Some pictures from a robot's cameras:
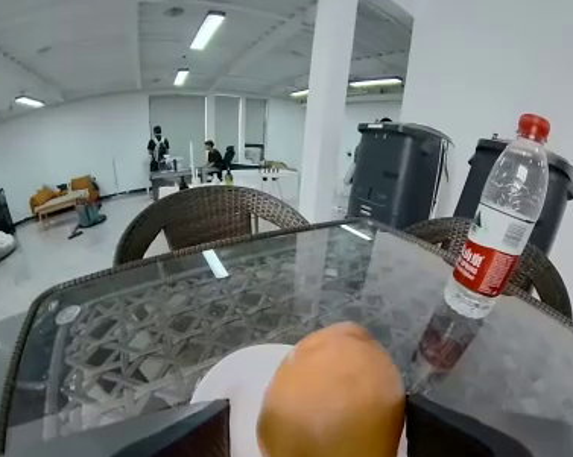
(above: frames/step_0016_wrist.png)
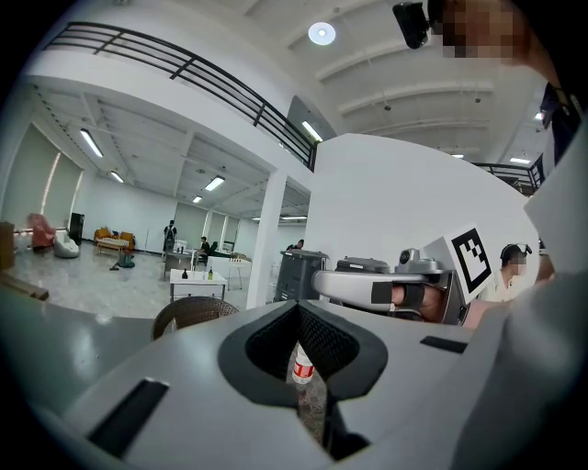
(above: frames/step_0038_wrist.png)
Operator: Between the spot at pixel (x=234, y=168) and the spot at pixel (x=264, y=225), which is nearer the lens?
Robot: Should be the spot at pixel (x=264, y=225).
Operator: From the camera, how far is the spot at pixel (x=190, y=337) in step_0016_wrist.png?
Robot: Roughly 0.196 metres from the viewpoint.
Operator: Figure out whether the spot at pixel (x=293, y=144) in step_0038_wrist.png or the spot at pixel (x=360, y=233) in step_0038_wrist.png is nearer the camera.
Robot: The spot at pixel (x=360, y=233) in step_0038_wrist.png, by the look of it.
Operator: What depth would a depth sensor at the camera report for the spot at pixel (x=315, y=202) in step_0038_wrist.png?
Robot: Somewhere near 2.712 metres.
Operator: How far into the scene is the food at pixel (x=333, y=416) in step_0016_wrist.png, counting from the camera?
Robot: About 0.052 metres.
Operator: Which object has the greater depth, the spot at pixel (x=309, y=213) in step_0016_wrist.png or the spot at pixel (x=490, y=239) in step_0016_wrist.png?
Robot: It would be the spot at pixel (x=309, y=213) in step_0016_wrist.png.
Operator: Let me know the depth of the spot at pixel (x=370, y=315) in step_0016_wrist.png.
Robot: I'd estimate 0.222 metres.
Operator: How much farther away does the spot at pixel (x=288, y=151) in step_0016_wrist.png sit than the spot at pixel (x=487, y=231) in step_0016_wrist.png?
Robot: Approximately 6.092 metres.
